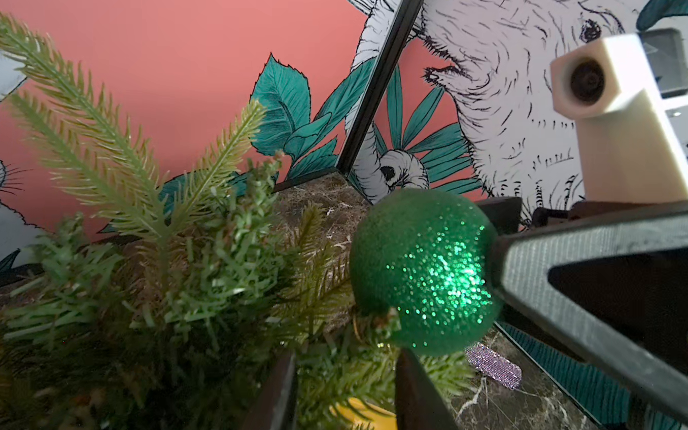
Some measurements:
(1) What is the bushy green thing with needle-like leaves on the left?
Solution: Artificial evergreen branches
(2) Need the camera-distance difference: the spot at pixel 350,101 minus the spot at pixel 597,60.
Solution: Approx. 62.0 centimetres
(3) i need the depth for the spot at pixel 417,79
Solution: Approx. 70.7 centimetres
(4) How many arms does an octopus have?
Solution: An octopus has eight arms.
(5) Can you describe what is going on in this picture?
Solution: A robot gripper is next to a shiny green ornament beside some artificial evergreen branches. Behind them is a dark marbled surface and a wall with drawings of white furry animals and teal leaves on a coral background. A second pale and grey mechanical device reaches in from the right.
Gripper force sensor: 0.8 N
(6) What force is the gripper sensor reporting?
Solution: The gripper force sensor reads 0.8 N.
